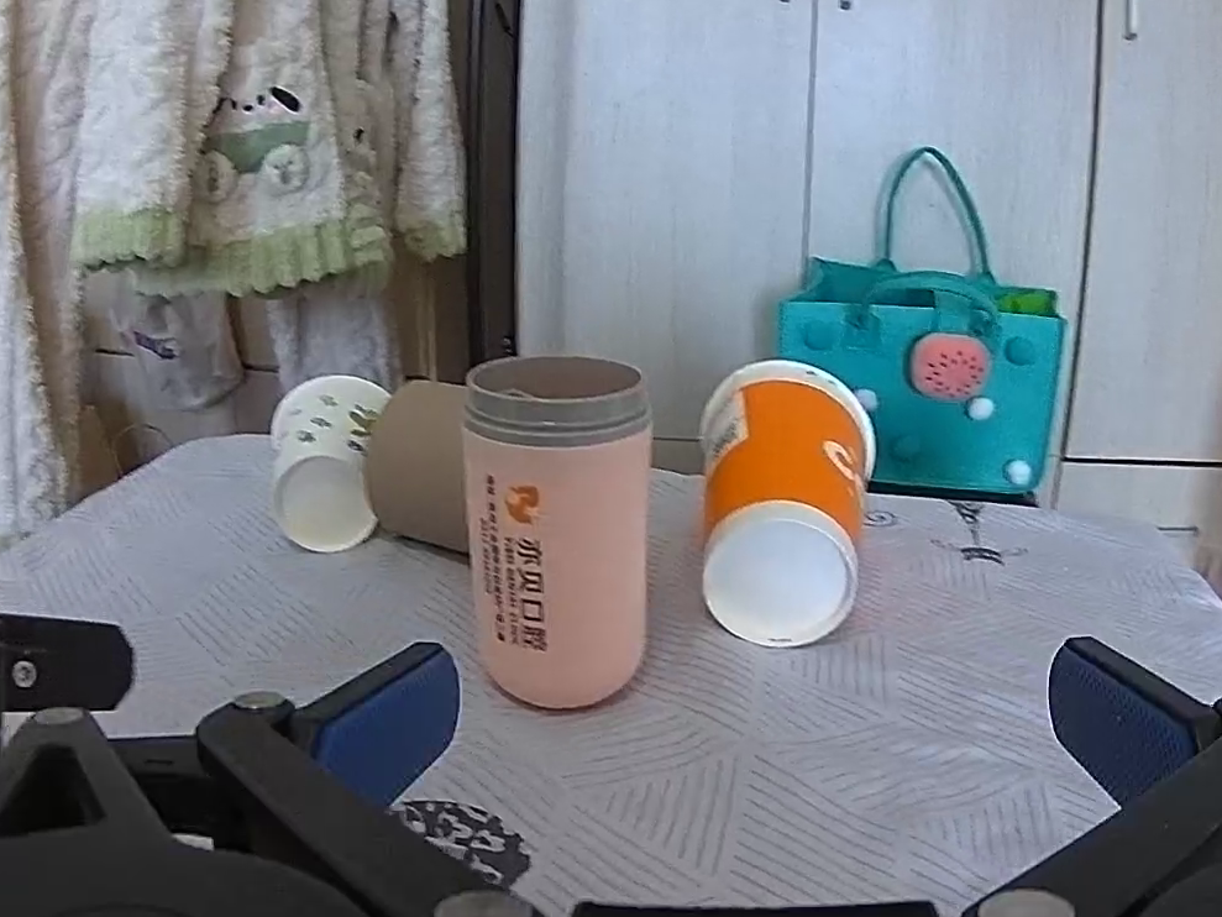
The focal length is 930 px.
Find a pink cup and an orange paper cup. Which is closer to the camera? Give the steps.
Pink cup: pixel (557, 430), depth: about 26.4 cm
Orange paper cup: pixel (785, 435), depth: about 38.9 cm
Compare the depths: 26.4 < 38.9
Answer: pink cup
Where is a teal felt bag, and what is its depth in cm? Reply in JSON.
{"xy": [956, 363], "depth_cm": 88.1}
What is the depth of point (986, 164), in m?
1.028
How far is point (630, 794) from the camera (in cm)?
26.4
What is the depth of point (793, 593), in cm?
34.5
